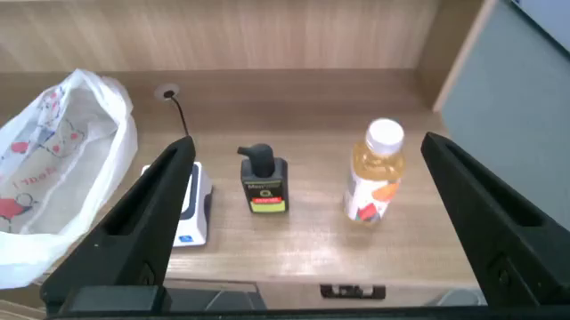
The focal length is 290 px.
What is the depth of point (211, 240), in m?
0.465
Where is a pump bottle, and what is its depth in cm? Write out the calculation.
Position in the image: (264, 182)
Endpoints: (241, 182), (287, 176)
Size in pixels = √((287 − 241)² + (182 − 176)²) = 46 px
Actual size ≈ 6.5 cm
Depth = focal length × actual size / size in pixels = 290 × 6.5 / 46 = 41.0 cm
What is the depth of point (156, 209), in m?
0.088
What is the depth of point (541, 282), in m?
0.067
